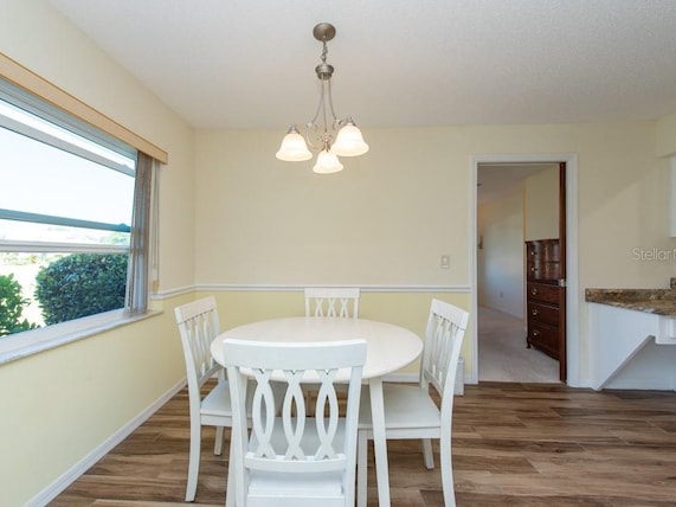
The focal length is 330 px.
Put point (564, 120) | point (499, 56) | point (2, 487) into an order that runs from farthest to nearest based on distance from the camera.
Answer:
point (564, 120), point (499, 56), point (2, 487)

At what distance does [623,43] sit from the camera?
1.85 m

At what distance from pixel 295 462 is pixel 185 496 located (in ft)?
2.97

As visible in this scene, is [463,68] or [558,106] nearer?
[463,68]

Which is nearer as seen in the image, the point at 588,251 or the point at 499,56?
the point at 499,56

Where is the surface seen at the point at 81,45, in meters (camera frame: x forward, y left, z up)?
(1.67, 1.35, 1.09)

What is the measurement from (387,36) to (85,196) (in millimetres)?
1896

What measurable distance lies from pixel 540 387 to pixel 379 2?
3111mm

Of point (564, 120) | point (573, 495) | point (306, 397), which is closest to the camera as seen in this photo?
point (573, 495)

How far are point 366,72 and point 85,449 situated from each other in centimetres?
269

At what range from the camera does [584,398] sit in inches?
108

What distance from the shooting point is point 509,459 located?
1.91 metres

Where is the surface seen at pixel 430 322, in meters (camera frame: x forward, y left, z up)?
(1.99, -0.54, -0.41)

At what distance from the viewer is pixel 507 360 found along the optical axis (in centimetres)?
365

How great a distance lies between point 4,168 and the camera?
1379mm

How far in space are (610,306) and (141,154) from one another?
3.75 metres

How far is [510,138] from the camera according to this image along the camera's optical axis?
9.83ft

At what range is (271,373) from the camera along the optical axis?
1059 mm

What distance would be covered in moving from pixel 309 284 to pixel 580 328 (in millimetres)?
2395

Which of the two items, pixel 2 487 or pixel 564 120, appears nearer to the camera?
pixel 2 487

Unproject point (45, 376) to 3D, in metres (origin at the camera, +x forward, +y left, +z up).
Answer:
(1.48, 1.36, -0.57)

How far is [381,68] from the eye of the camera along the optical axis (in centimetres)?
204

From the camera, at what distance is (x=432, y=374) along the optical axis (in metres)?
1.82
